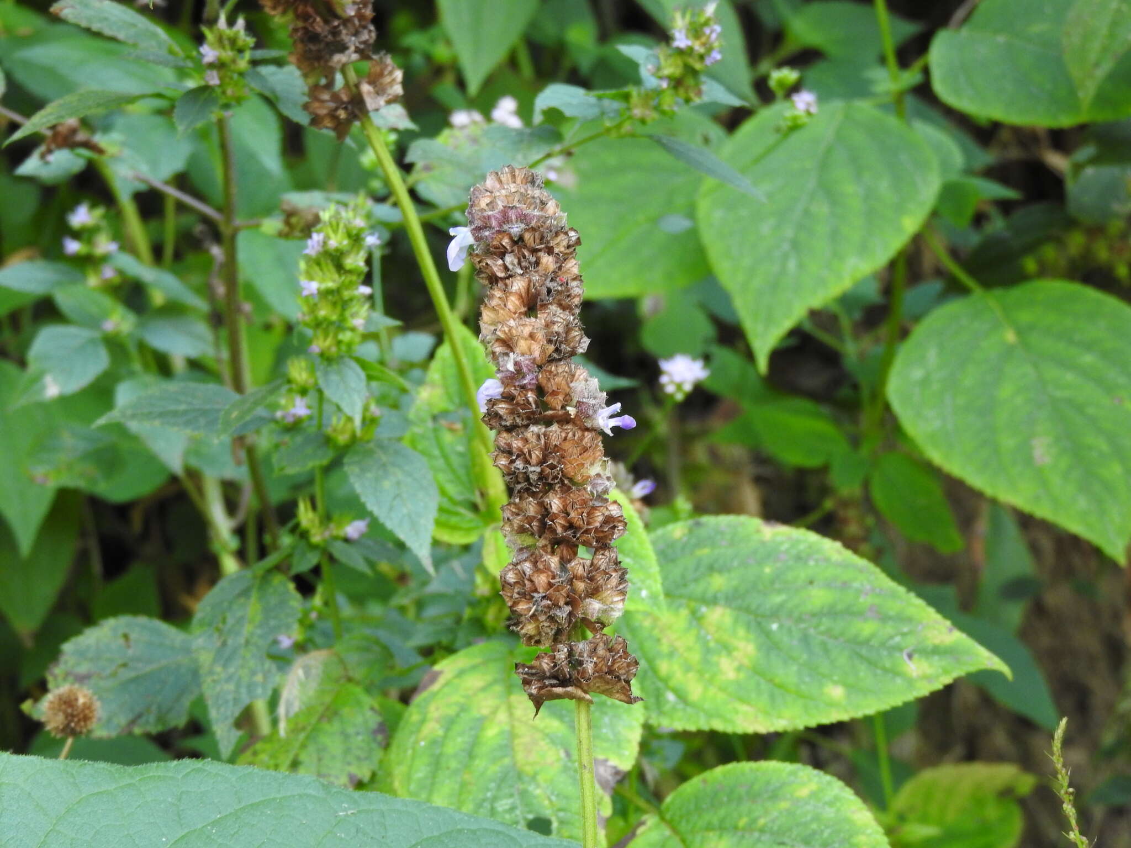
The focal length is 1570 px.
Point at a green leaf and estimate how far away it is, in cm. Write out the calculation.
Location: (781, 631)
Edges: (624, 614), (1001, 665)
Apparent span = sqrt((1001 - 624)**2 + (665 - 614)**2) = 380 px
True span ~ 8.2 cm
Distance = focal length * true span / apparent span = 1570 * 8.2 / 380 = 33.9 cm
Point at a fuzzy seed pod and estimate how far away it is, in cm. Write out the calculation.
Location: (549, 441)
Edges: (508, 165), (585, 699)
Apparent span = sqrt((585 - 508)**2 + (699 - 165)**2) = 540 px
True span ~ 8.8 cm
Distance = focal length * true span / apparent span = 1570 * 8.8 / 540 = 25.6 cm
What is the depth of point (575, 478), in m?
0.254
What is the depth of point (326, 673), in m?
0.333
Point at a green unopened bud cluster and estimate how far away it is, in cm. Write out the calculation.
Location: (336, 280)
Edges: (329, 359), (344, 206)
Apparent span = sqrt((344 - 329)**2 + (359 - 206)**2) = 154 px
True span ~ 3.1 cm
Distance = focal length * true span / apparent span = 1570 * 3.1 / 154 = 31.6 cm
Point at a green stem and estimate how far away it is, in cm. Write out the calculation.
Location: (440, 302)
Edges: (352, 68), (501, 505)
Apparent span = sqrt((501 - 352)**2 + (505 - 68)**2) = 462 px
True span ~ 9.3 cm
Distance = focal length * true span / apparent span = 1570 * 9.3 / 462 = 31.6 cm
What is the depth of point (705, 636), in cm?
34.0
